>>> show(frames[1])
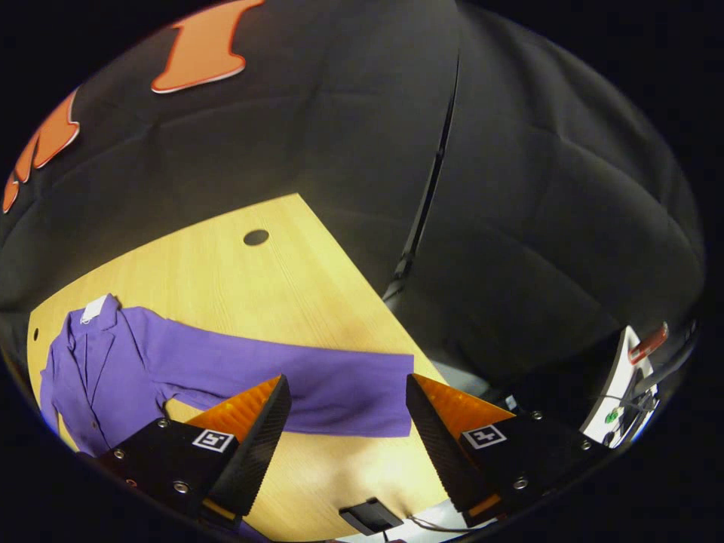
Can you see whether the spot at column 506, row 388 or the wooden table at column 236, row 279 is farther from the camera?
The spot at column 506, row 388.
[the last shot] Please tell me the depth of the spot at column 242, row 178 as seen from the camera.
About 45.2cm.
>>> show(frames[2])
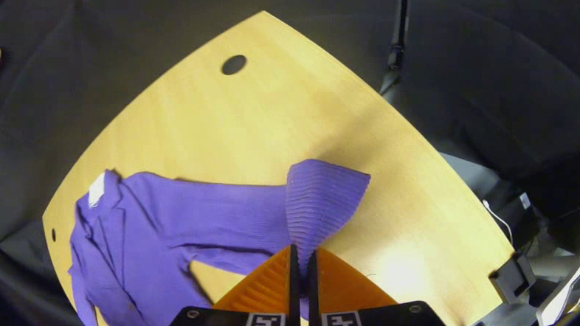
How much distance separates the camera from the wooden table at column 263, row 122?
About 33.6cm.
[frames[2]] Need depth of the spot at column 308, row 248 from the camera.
About 14.0cm.
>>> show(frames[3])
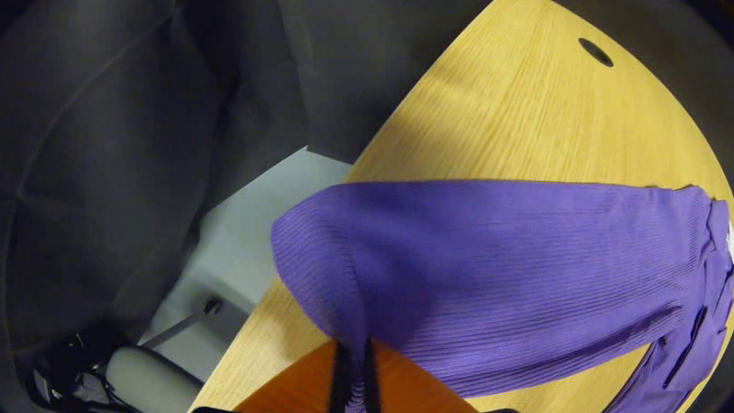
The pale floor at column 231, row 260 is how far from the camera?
About 93.4cm.
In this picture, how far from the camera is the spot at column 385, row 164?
About 17.0cm.
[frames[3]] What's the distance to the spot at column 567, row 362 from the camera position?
About 14.0cm.
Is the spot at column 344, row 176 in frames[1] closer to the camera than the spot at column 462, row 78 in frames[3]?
No.
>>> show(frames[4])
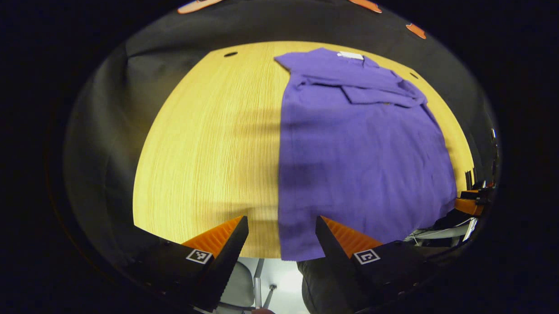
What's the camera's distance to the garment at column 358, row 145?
About 20.0cm.
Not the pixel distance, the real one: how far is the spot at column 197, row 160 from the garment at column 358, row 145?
About 25.5cm.
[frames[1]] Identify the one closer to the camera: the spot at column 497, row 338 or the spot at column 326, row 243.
The spot at column 326, row 243.
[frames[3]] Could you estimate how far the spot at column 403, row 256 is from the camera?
About 15.4cm.
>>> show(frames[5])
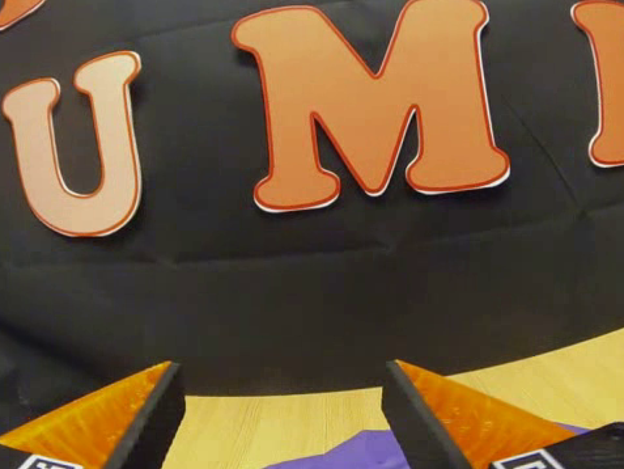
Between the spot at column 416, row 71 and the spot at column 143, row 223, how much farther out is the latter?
About 11.2cm.
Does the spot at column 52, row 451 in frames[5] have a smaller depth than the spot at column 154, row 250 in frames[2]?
Yes.
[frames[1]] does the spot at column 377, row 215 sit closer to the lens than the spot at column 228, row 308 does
No.
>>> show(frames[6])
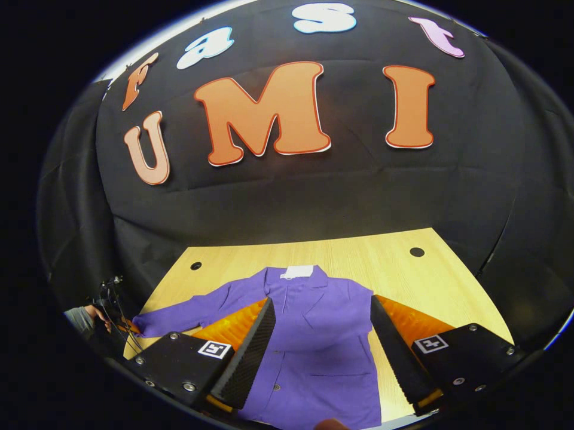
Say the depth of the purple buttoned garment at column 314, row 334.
About 34.4cm.
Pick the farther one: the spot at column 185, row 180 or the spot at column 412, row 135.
The spot at column 185, row 180.
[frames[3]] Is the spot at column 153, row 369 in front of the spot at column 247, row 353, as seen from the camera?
No.
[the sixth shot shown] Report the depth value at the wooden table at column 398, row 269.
About 49.3cm.
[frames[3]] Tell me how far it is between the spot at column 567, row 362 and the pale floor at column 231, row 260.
About 101.9cm.
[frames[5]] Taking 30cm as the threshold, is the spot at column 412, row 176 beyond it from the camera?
Yes.
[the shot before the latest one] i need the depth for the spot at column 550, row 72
About 51.6cm.
